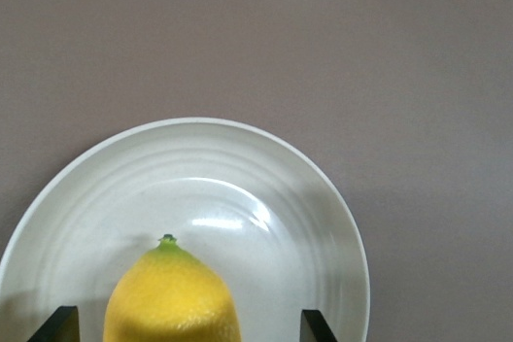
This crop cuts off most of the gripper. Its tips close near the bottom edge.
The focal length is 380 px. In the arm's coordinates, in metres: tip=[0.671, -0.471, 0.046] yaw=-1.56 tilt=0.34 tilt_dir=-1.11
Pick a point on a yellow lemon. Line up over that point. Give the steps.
Yellow lemon: pixel (171, 308)
Where the gripper would land: (190, 327)
Gap right in the image ≈ -0.011 m
Gap up in the image ≈ 0.011 m
Image right, in the arm's axes = (cos(yaw), sin(yaw)) = (cos(-1.56), sin(-1.56)) = (0.011, -1.000)
Image up, in the arm's axes = (-sin(yaw), cos(yaw)) = (1.000, 0.011)
Move = gap right · image right + gap up · image up = -0.011 · (0.011, -1.000) + 0.011 · (1.000, 0.011) = (0.011, 0.011) m
Target = tip + move = (0.671, -0.471) + (0.011, 0.011) = (0.682, -0.460) m
Length of the move = √(0.011² + 0.011²) = 0.016 m
Lined up already (within 0.02 m)? 0.016 < 0.02, so yes
